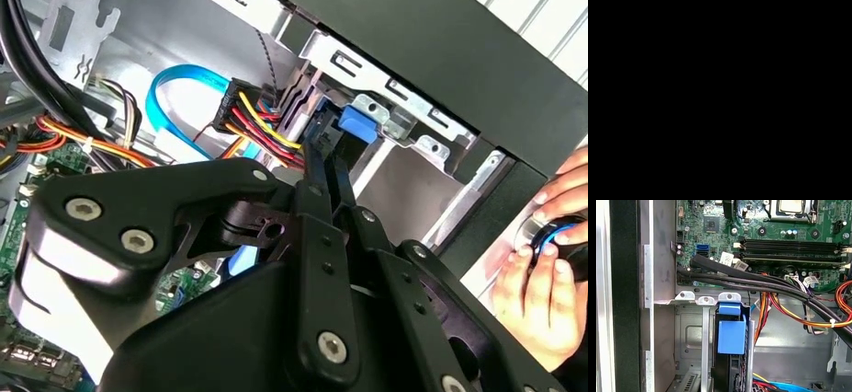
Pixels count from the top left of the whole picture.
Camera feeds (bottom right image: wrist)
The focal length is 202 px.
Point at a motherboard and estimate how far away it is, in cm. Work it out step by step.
Pixel: (792, 230)
Endpoints: (677, 245), (849, 245)
Size in the image = 849 − 677 = 172 px
Physical size ≈ 23.6 cm
Depth = focal length × physical size / size in the image = 202 × 23.6 / 172 = 27.7 cm
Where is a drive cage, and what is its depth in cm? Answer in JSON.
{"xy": [703, 298], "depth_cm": 15.5}
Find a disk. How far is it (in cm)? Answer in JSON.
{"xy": [731, 367], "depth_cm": 16.6}
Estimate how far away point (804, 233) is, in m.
0.282
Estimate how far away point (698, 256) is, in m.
0.229
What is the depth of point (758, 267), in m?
0.280
